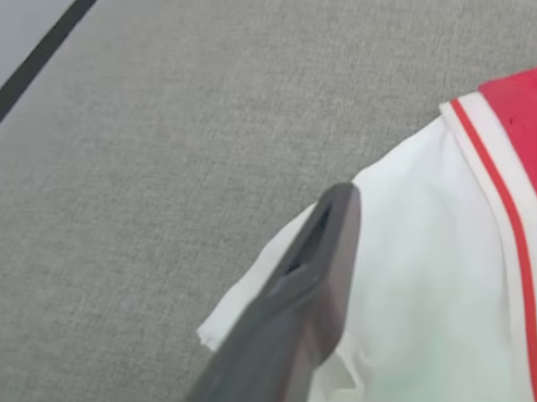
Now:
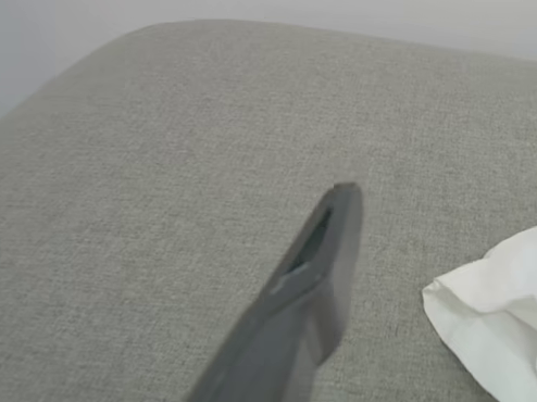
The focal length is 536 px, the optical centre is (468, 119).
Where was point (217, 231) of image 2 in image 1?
[379, 111]
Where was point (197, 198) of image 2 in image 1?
[350, 71]
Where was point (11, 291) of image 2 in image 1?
[189, 175]
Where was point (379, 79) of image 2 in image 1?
out of view
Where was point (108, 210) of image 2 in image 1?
[262, 84]
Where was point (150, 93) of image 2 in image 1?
out of view
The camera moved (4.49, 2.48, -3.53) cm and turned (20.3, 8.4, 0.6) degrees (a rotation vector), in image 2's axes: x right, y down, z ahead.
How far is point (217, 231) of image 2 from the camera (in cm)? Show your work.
In image 1: (379, 111)
Lens distortion: small
With the camera's turn undone = (379, 111) rotated by (-20.3, -8.4, -0.6) degrees = (287, 314)
Parallax in y = 314 - 231 = 83 px
Pixels from centre = 314 - 119 = 195 px
Depth = (focal length * move down - pixels from centre * move ahead) / parallax = (536 * 2.48 - 195 * (-3.53)) / 83 = (1329.28 - (-688.35)) / 83 = 2017.63 / 83 = 24.3 cm
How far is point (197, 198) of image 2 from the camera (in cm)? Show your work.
In image 1: (350, 71)
Lens distortion: small
With the camera's turn undone = (350, 71) rotated by (-20.3, -8.4, -0.6) degrees = (258, 269)
Parallax in y = 269 - 198 = 71 px
Pixels from centre = 269 - 119 = 150 px
Depth = (focal length * move down - pixels from centre * move ahead) / parallax = (536 * 2.48 - 150 * (-3.53)) / 71 = (1329.28 - (-529.5)) / 71 = 1858.78 / 71 = 26.2 cm
